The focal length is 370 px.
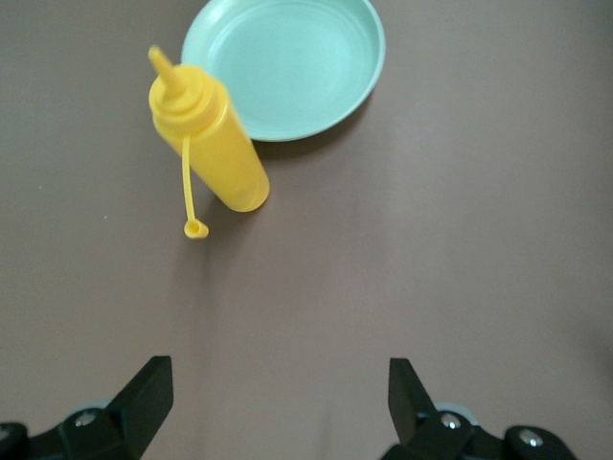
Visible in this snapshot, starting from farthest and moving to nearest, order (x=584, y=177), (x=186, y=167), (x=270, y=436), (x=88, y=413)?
(x=584, y=177)
(x=270, y=436)
(x=186, y=167)
(x=88, y=413)

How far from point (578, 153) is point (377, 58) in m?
0.201

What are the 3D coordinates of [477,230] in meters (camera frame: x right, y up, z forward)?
(0.147, 0.001, 0.322)

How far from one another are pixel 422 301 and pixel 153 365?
23.2cm

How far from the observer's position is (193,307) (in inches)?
12.88

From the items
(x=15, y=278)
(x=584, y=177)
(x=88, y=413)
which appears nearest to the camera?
(x=88, y=413)

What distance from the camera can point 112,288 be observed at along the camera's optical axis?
0.339 m

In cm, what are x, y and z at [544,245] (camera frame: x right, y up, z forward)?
(20.1, -1.2, 31.3)

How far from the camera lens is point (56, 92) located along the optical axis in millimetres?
404

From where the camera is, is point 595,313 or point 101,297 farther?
point 101,297

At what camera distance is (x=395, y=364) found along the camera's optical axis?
140mm

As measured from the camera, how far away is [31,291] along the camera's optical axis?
1.136 feet

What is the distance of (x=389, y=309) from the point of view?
1.023 feet

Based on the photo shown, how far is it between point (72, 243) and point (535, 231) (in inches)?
16.76

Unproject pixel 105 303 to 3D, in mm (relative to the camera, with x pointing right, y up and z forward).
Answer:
(-185, -66, 336)

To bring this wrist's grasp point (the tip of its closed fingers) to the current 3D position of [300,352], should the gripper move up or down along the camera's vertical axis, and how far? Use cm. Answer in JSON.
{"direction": "down", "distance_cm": 4.1}

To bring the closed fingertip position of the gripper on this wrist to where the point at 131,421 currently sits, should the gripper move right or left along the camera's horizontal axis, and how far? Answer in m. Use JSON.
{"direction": "left", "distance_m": 0.045}

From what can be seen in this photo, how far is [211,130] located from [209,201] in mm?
148

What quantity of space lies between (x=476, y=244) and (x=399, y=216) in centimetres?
6.9

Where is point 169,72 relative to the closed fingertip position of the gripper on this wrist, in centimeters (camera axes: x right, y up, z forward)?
(-6.1, 14.2, 2.5)

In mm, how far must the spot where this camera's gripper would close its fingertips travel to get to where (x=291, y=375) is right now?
152

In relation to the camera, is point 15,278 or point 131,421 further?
point 15,278

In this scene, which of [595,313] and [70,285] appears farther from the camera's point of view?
[70,285]

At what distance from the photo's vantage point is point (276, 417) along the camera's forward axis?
29.6cm

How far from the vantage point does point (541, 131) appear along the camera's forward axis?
0.339 m

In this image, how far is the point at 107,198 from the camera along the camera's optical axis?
0.364m

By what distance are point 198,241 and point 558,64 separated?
384mm
